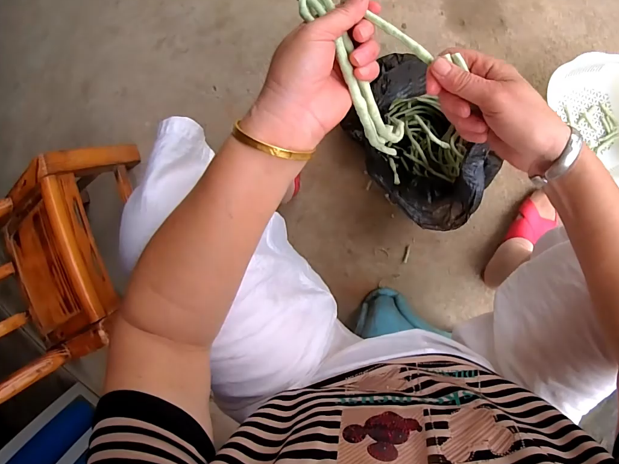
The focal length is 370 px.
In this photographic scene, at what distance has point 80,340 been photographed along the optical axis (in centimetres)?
59.7

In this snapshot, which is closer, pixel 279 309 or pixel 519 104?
pixel 519 104

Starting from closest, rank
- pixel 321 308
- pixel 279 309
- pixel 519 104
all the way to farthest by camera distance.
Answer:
pixel 519 104, pixel 279 309, pixel 321 308

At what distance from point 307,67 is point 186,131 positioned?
6.99 inches

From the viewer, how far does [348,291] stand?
78.6 centimetres

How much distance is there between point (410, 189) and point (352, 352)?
341 millimetres

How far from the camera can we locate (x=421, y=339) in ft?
1.279

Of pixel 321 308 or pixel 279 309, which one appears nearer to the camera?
pixel 279 309

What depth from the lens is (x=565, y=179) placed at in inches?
8.78

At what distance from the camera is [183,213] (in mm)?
272

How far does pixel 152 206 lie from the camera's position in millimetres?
312

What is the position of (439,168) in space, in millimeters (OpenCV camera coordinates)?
(234, -118, 638)

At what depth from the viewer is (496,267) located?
2.110 feet

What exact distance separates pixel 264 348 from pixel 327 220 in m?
0.414

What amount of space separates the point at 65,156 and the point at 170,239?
52.4cm

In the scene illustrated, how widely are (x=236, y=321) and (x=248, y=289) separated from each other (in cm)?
3.4

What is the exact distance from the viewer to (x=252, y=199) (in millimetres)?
257

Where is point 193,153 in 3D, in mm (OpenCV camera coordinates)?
(-126, -81, 374)

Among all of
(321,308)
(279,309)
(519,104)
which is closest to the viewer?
(519,104)

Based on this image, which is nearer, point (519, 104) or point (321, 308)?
point (519, 104)

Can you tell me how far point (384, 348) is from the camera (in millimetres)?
386

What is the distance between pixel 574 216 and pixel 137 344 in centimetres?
35.4

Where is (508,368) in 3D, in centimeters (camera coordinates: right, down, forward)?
(21.9, 15.8, 35.5)
